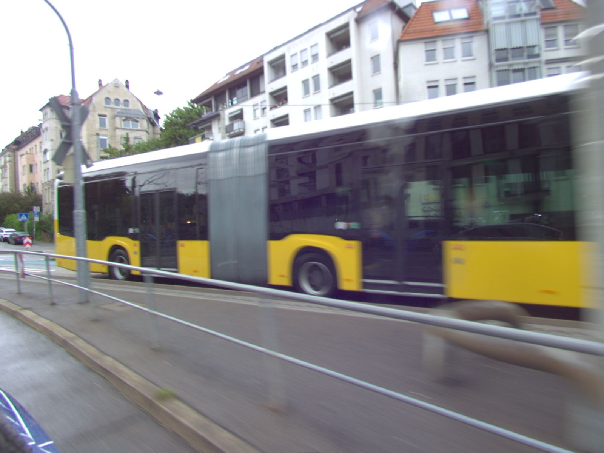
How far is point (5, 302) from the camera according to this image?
7.10 meters

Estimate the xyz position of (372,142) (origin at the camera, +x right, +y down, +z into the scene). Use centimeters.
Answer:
(115, -134, 613)

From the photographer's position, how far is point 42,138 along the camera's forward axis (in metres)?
61.8

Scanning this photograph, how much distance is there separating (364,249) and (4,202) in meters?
74.3

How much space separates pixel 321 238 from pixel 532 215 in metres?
3.26

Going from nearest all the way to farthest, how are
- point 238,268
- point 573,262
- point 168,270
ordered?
point 573,262
point 238,268
point 168,270

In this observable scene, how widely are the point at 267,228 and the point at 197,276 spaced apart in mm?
2207

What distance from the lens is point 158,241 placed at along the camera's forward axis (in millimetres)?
9193

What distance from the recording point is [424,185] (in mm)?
5689

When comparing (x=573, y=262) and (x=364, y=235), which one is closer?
(x=573, y=262)

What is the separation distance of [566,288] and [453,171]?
11.4 ft

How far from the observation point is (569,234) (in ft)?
15.6

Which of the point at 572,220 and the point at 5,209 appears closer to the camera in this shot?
the point at 572,220

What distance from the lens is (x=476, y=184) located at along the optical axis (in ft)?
24.9

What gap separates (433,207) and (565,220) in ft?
5.54

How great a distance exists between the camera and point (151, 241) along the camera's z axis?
33.4 feet

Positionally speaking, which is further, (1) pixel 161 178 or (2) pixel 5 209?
(2) pixel 5 209

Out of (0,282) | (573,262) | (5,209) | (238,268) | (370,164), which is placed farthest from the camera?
(5,209)

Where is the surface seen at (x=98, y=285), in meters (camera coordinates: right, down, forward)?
(-4.70, 1.32, 8.85)

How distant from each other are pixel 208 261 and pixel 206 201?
4.07ft

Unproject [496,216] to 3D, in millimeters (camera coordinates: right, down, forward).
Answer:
(2777, -137, 5281)

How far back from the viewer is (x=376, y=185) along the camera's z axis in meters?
6.89

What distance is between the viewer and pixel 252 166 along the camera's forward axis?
753 centimetres
